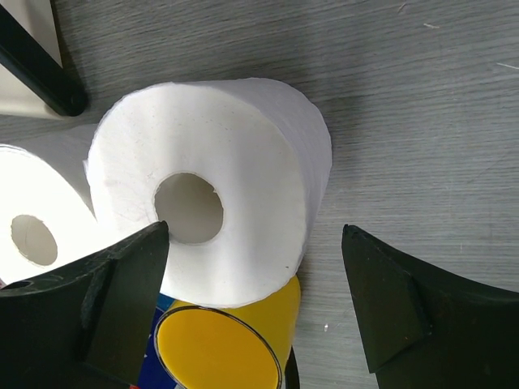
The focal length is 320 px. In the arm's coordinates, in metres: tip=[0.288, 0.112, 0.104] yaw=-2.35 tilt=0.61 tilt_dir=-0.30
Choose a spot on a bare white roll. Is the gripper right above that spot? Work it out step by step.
Bare white roll: pixel (224, 160)
Spot straight below the gripper: (254, 232)
Offset right in the image: about -0.008 m
Offset up in the image: about 0.037 m
Image right, in the arm's axes = (cos(yaw), sin(yaw)) = (cos(-2.35), sin(-2.35)) = (-0.703, -0.711)
Image up, in the arm's axes = (-sin(yaw), cos(yaw)) = (0.711, -0.703)
Move = offset right * image right + offset up * image up = -0.008 * (-0.703, -0.711) + 0.037 * (0.711, -0.703) = (0.032, -0.020) m
Goal = tip + move = (0.288, 0.112) + (0.032, -0.020) = (0.320, 0.092) m
Distance to move = sqrt(0.032^2 + (-0.020)^2) = 0.038 m
Lined up (within 0.02 m)? 0.038 >= 0.02, so no
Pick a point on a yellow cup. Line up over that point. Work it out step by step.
Yellow cup: pixel (209, 348)
Spot straight below the gripper: (254, 232)
Offset right in the image: about -0.050 m
Offset up in the image: about -0.126 m
Image right, in the arm's axes = (cos(yaw), sin(yaw)) = (cos(-2.35), sin(-2.35)) = (-0.703, -0.711)
Image up, in the arm's axes = (-sin(yaw), cos(yaw)) = (0.711, -0.703)
Move = offset right * image right + offset up * image up = -0.050 * (-0.703, -0.711) + (-0.126) * (0.711, -0.703) = (-0.054, 0.124) m
Goal = tip + move = (0.288, 0.112) + (-0.054, 0.124) = (0.234, 0.236) m
Distance to move = sqrt((-0.054)^2 + 0.124^2) = 0.135 m
Already lined up (within 0.02 m)? 0.135 >= 0.02, so no
